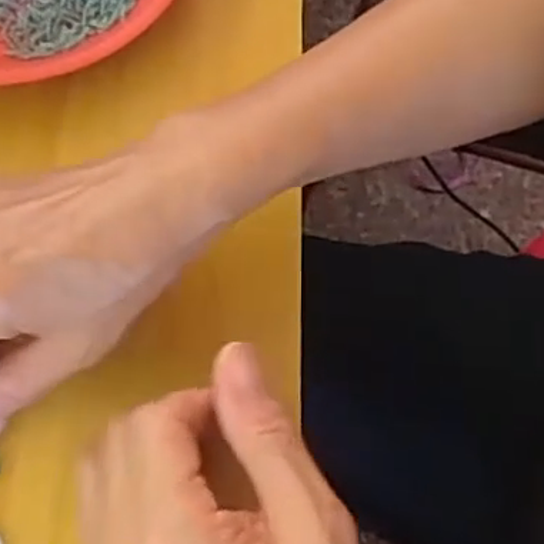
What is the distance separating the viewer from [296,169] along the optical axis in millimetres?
311

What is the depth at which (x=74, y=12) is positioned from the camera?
399 millimetres

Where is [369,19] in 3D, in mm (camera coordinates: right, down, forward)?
(41, -109, 339)

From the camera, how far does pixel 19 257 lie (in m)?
0.272

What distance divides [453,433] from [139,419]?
19.9cm

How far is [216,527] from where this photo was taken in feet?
0.830

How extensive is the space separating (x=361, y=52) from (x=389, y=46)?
0.012 metres

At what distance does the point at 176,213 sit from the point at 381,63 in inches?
4.46

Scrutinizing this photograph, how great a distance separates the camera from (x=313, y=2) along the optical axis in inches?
42.31

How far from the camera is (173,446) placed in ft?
0.871

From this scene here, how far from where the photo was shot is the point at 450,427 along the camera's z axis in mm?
420

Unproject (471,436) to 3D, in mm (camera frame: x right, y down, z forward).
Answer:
(96, 79, 415)

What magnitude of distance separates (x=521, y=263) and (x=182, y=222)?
27.4cm

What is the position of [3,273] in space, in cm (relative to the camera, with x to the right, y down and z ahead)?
(-9.3, 0.1, 27.0)

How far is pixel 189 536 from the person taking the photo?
0.249 m

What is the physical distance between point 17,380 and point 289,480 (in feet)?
0.365

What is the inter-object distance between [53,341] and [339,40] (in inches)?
6.69

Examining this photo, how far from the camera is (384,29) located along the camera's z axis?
0.329 meters
